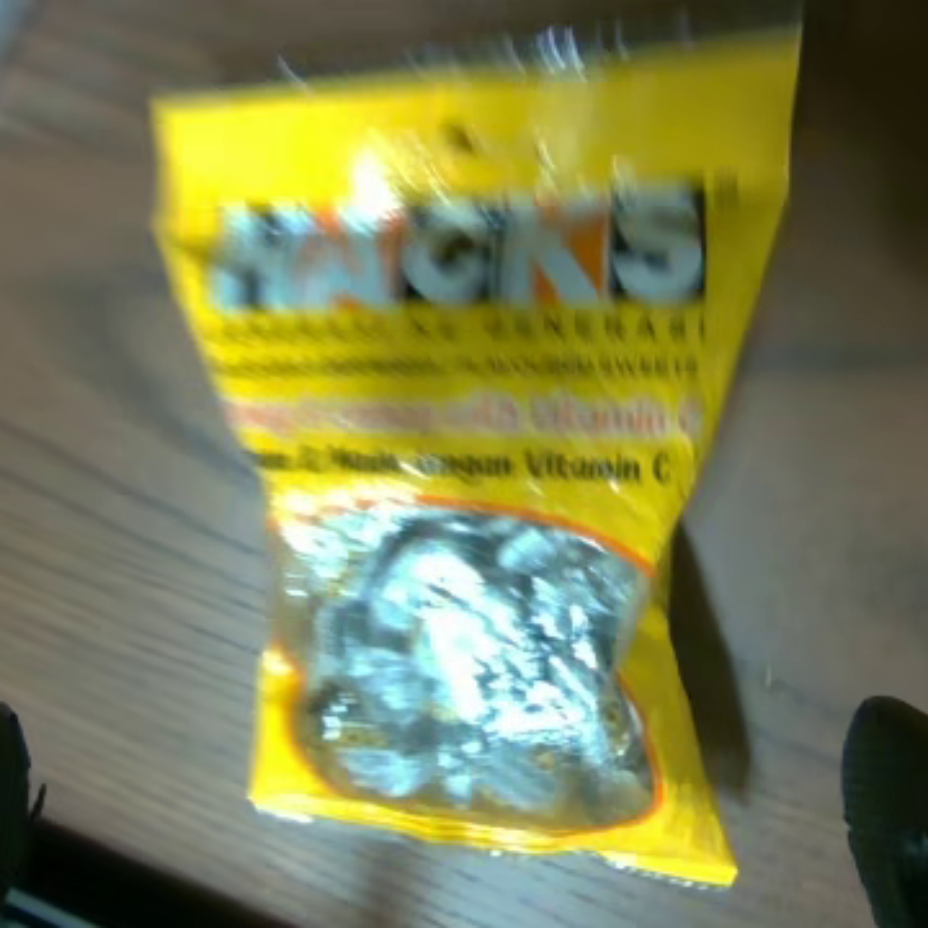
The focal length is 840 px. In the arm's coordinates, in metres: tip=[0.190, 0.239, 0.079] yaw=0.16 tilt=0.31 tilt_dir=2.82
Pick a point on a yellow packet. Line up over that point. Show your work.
Yellow packet: pixel (467, 243)
Going straight down, the gripper lands at: (511, 576)
Error right in the picture ≈ -0.011 m
Error up in the picture ≈ 0.056 m
Picture right, in the arm's axes = (cos(yaw), sin(yaw)) = (cos(0.16), sin(0.16)) = (0.987, 0.159)
Picture up, in the arm's axes = (-sin(yaw), cos(yaw)) = (-0.159, 0.987)
Move = error right · picture right + error up · picture up = -0.011 · (0.987, 0.159) + 0.056 · (-0.159, 0.987) = (-0.020, 0.054) m
Target = tip + move = (0.190, 0.239) + (-0.020, 0.054) = (0.170, 0.293) m
Length of the move = √((-0.020)² + 0.054²) = 0.058 m
Lined up before the move (within 0.02 m)? 0.058 ≥ 0.02, so no
